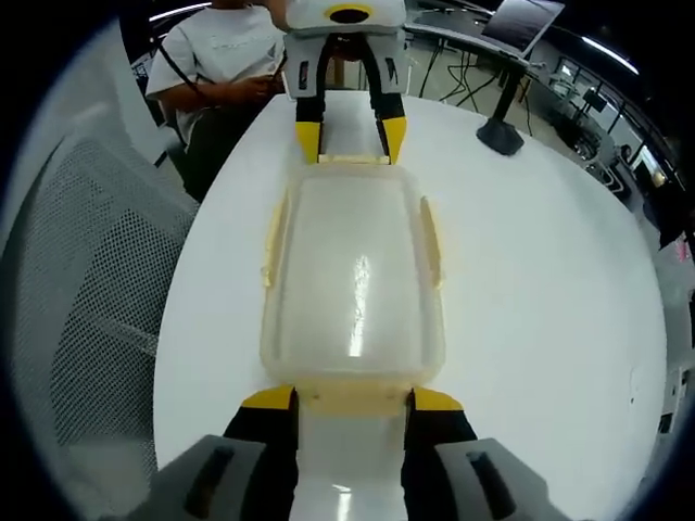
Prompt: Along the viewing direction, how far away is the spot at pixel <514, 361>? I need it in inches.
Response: Roughly 5.2 in

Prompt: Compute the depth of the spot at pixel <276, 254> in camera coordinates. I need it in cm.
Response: Roughly 15.3 cm

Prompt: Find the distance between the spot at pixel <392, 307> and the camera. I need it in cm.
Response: Roughly 14.6 cm

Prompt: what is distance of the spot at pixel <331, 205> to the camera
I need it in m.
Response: Roughly 0.178 m

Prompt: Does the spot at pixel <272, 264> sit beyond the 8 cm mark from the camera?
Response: Yes

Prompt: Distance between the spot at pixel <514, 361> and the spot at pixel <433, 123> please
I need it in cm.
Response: Roughly 29.8 cm

